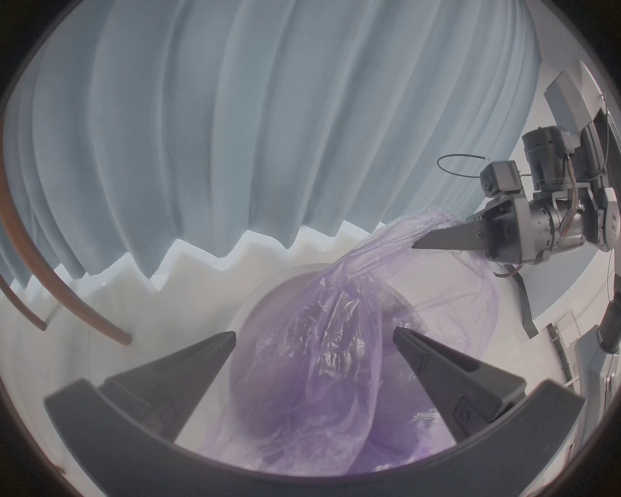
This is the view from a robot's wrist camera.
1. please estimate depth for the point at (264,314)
0.148m
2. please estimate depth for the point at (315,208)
0.522m
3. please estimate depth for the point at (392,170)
0.509m
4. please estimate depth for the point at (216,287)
0.379m
